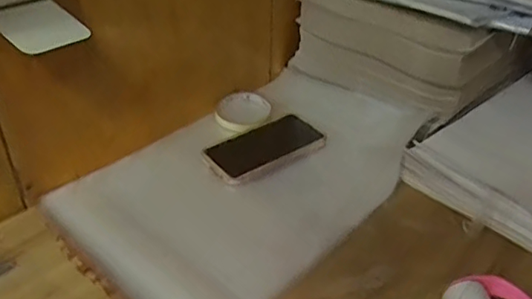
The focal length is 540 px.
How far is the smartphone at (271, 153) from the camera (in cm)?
70.1
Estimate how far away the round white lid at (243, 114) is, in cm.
76.6
